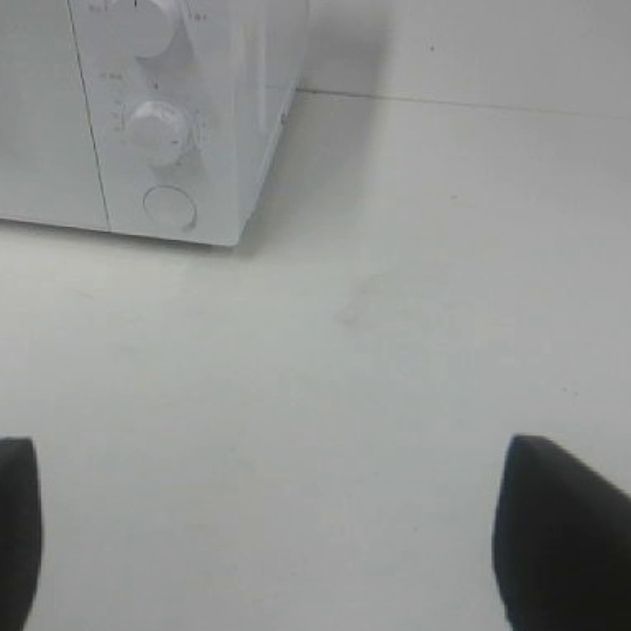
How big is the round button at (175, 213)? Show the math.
Real size ≈ 3.7 cm
Edges: (151, 189), (190, 228)
Size in pixels = √((190 − 151)² + (228 − 189)²) = 55 px
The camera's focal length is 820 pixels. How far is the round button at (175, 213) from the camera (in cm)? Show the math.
Distance from the camera = focal length × real size ÷ size in pixels = 820 × 3.7 ÷ 55 = 55.2 cm
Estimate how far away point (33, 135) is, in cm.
53.5
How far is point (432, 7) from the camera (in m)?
0.87
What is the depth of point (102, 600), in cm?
39.3
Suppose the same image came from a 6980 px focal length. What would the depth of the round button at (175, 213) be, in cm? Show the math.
Distance from the camera = focal length × real size ÷ size in pixels = 6980 × 3.7 ÷ 55 = 469.6 cm
